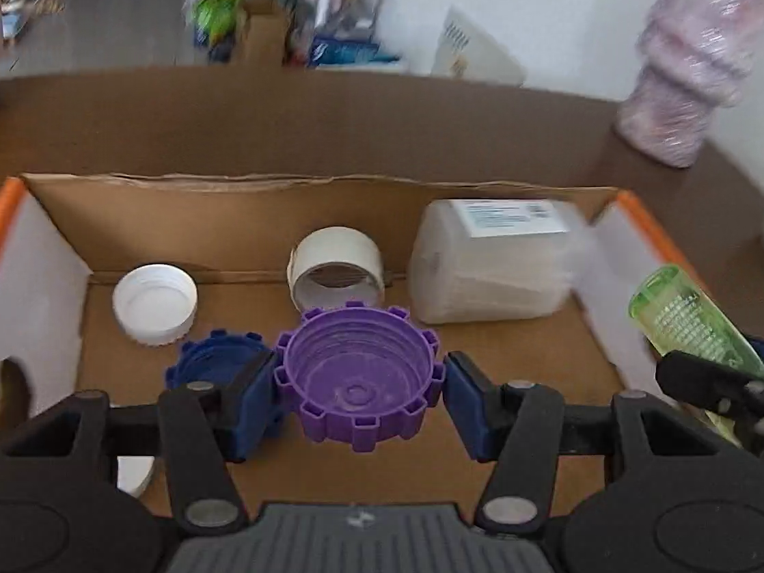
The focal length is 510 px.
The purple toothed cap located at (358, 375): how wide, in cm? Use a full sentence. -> The purple toothed cap located at (358, 375) has a width of 4.4 cm.
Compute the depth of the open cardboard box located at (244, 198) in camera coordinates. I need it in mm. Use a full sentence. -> The range from the camera to the open cardboard box located at (244, 198) is 221 mm.
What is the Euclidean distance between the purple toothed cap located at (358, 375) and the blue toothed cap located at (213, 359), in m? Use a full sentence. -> The estimated distance from the blue toothed cap located at (213, 359) to the purple toothed cap located at (358, 375) is 0.083 m.
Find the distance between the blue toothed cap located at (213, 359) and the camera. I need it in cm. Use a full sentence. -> The range from the camera to the blue toothed cap located at (213, 359) is 19.8 cm.
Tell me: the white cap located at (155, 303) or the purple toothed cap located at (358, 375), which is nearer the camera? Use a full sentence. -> In the comparison between the white cap located at (155, 303) and the purple toothed cap located at (358, 375), the closer to the camera is the purple toothed cap.
